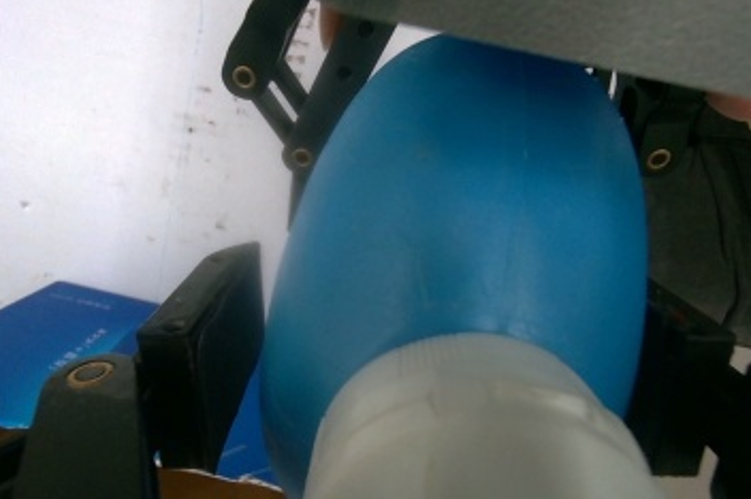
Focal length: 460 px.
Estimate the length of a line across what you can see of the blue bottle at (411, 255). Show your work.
Actual span ≈ 6.4 cm
Edges: (276, 290), (640, 197)
Span in pixels = √((640 − 276)² + (290 − 197)²) = 376 px
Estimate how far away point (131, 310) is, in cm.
36.3
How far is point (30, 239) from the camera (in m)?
0.37
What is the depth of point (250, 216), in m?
0.37
